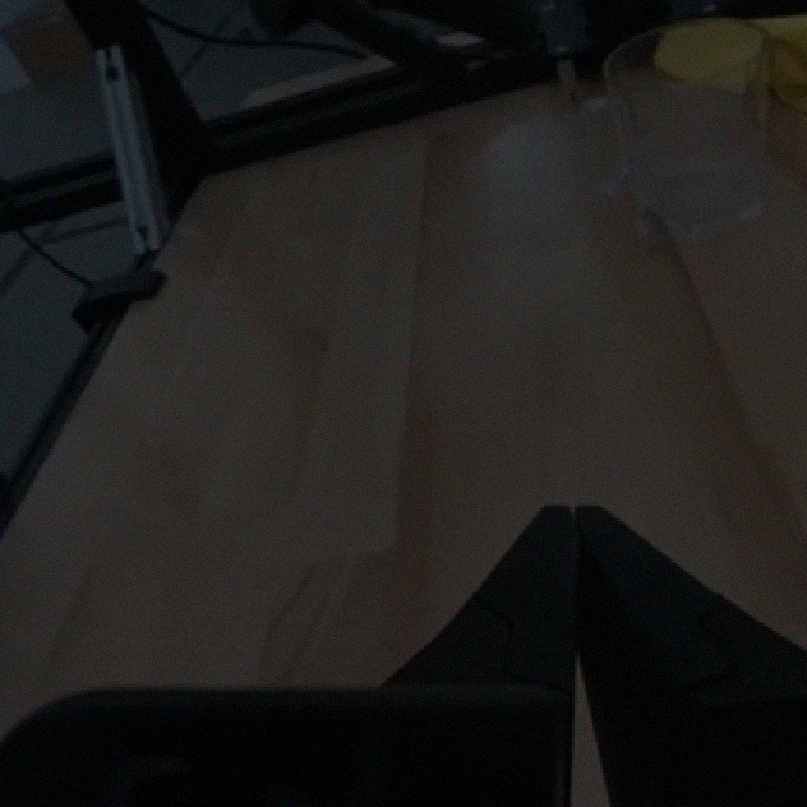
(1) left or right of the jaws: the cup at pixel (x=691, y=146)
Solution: right
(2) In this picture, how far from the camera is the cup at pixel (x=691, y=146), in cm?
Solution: roughly 34 cm
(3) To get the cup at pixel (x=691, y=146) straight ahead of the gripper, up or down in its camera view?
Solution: up
